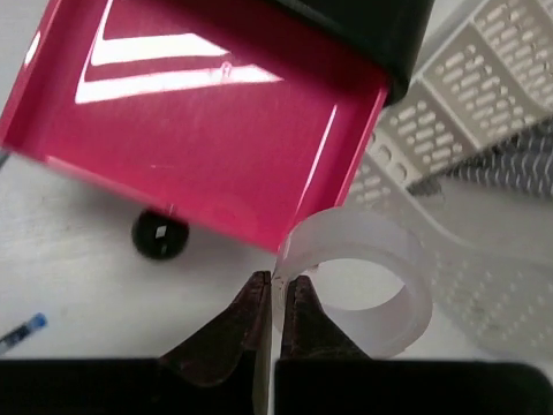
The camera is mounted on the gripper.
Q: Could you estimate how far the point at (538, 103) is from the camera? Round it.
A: 16 inches
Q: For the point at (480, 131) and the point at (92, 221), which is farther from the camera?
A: the point at (480, 131)
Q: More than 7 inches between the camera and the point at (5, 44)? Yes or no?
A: yes
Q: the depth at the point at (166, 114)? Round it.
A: 10 inches
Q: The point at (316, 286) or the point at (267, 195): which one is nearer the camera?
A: the point at (267, 195)
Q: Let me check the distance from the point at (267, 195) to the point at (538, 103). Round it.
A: 11 inches
